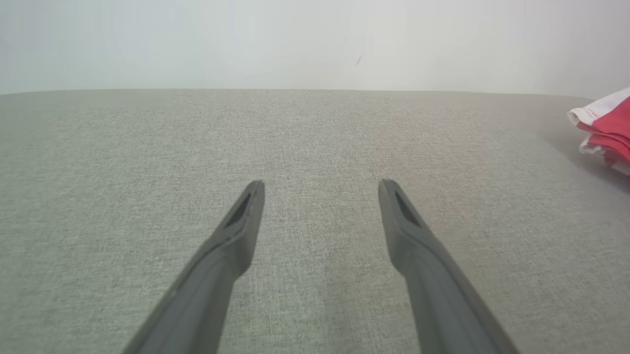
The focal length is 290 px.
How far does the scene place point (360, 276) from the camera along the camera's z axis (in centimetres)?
16.2

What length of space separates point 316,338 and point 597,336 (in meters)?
0.164

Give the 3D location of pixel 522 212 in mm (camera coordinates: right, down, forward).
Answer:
(162, 28, 214)

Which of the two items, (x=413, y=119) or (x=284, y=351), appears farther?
(x=413, y=119)

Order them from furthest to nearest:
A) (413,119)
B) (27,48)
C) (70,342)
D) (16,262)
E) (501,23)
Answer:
(501,23) → (27,48) → (413,119) → (16,262) → (70,342)

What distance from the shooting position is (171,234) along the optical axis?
0.173 metres

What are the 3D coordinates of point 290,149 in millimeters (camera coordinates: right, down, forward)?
(-21, -25, 251)

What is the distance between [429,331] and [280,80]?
55.3 centimetres

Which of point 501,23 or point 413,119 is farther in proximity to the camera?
point 501,23

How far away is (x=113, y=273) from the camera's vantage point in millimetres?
152

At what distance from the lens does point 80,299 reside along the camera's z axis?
0.140 meters

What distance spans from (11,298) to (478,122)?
425mm

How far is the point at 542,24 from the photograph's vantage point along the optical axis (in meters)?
0.570

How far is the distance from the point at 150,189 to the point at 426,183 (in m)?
0.210

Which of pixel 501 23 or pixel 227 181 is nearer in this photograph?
pixel 227 181

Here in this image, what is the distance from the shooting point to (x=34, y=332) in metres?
0.127

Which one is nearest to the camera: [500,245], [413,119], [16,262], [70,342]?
[70,342]

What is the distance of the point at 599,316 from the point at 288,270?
0.191m

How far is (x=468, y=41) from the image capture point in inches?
22.47

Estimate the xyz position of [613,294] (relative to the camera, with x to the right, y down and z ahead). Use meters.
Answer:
(0.194, 0.077, 0.169)

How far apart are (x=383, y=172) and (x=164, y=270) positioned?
0.171 metres

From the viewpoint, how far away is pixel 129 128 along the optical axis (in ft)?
0.871

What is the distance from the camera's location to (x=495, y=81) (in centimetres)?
63.4
